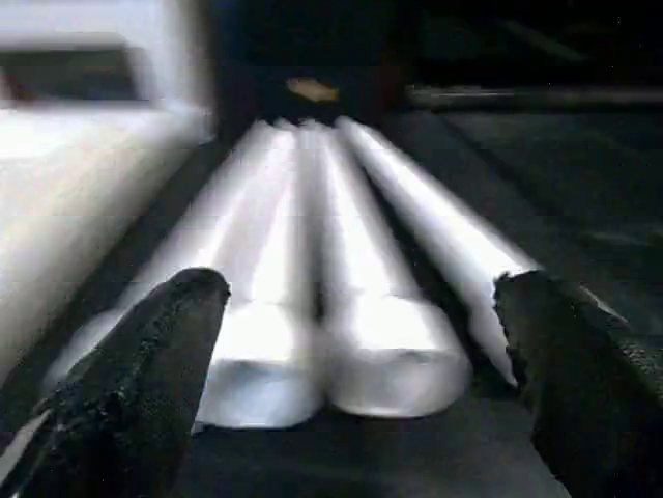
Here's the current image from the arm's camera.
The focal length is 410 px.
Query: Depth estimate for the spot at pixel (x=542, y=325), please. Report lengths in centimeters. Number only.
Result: 8
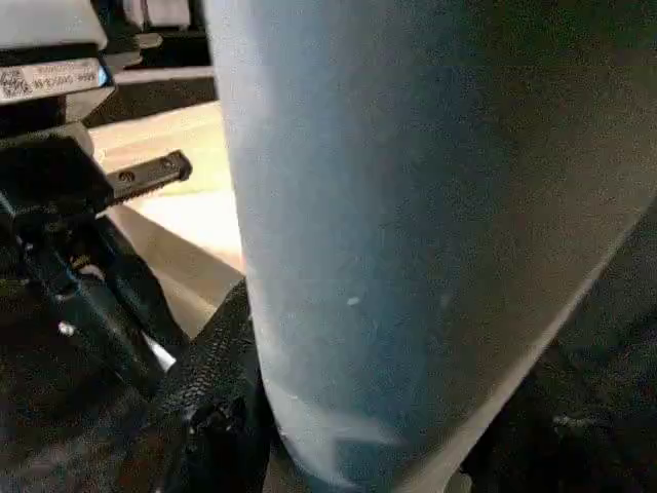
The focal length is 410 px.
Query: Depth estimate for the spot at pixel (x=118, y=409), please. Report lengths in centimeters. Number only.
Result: 17
